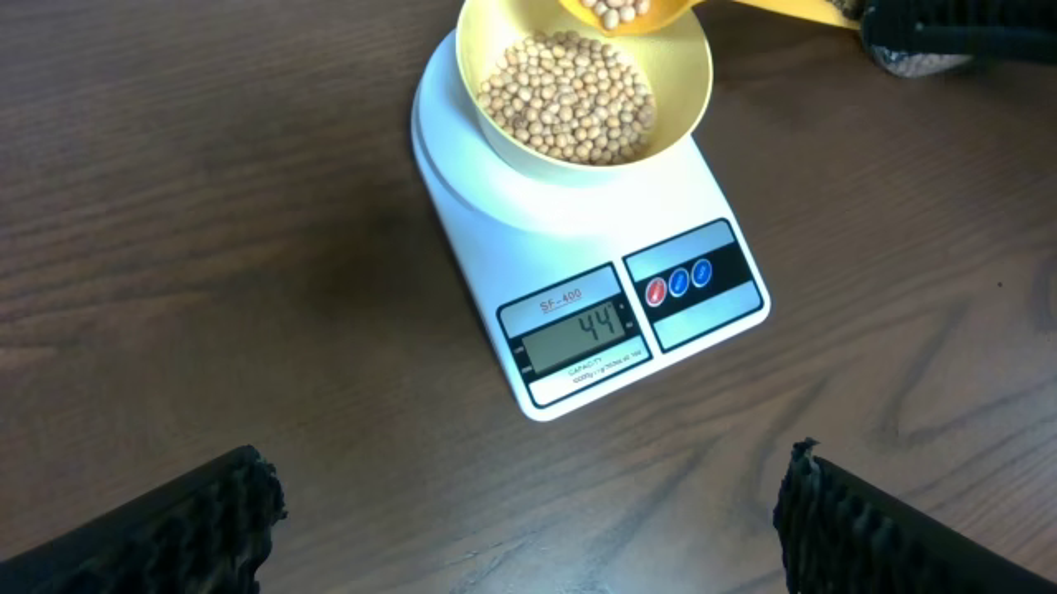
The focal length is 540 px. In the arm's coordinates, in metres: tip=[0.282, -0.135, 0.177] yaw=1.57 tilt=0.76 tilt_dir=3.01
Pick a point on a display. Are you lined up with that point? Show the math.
Display: at (592, 329)
Spot straight below the gripper: (484, 469)
Offset right in the picture ≈ 0.052 m
Offset up in the picture ≈ 0.070 m
Picture right, in the arm's axes = (cos(yaw), sin(yaw)) = (cos(1.57), sin(1.57)) = (0.001, 1.000)
Picture up, in the arm's axes = (-sin(yaw), cos(yaw)) = (-1.000, 0.001)
Move = offset right × picture right + offset up × picture up = 0.052 × (0.001, 1.000) + 0.070 × (-1.000, 0.001) = (-0.070, 0.052) m
New position = tip + move = (0.282, -0.135) + (-0.070, 0.052) = (0.212, -0.083) m
Length of the move = √((-0.070)² + 0.052²) = 0.087 m
Lined up (within 0.02 m)? 0.087 ≥ 0.02, so no
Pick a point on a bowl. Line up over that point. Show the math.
Bowl: at (669, 51)
Spot straight below the gripper: (484, 469)
Offset right in the picture ≈ 0.083 m
Offset up in the picture ≈ 0.203 m
Picture right, in the arm's axes = (cos(yaw), sin(yaw)) = (cos(1.57), sin(1.57)) = (0.001, 1.000)
Picture up, in the arm's axes = (-sin(yaw), cos(yaw)) = (-1.000, 0.001)
Move = offset right × picture right + offset up × picture up = 0.083 × (0.001, 1.000) + 0.203 × (-1.000, 0.001) = (-0.203, 0.083) m
New position = tip + move = (0.282, -0.135) + (-0.203, 0.083) = (0.079, -0.052) m
Length of the move = √((-0.203)² + 0.083²) = 0.219 m
Lined up before the move (within 0.02 m)? 0.219 ≥ 0.02, so no
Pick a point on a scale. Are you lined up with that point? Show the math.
Scale: at (611, 271)
Spot straight below the gripper: (484, 469)
Offset right in the picture ≈ 0.062 m
Offset up in the picture ≈ 0.100 m
Picture right, in the arm's axes = (cos(yaw), sin(yaw)) = (cos(1.57), sin(1.57)) = (0.001, 1.000)
Picture up, in the arm's axes = (-sin(yaw), cos(yaw)) = (-1.000, 0.001)
Move = offset right × picture right + offset up × picture up = 0.062 × (0.001, 1.000) + 0.100 × (-1.000, 0.001) = (-0.100, 0.062) m
New position = tip + move = (0.282, -0.135) + (-0.100, 0.062) = (0.182, -0.073) m
Length of the move = √((-0.100)² + 0.062²) = 0.118 m
Lined up (within 0.02 m)? 0.118 ≥ 0.02, so no
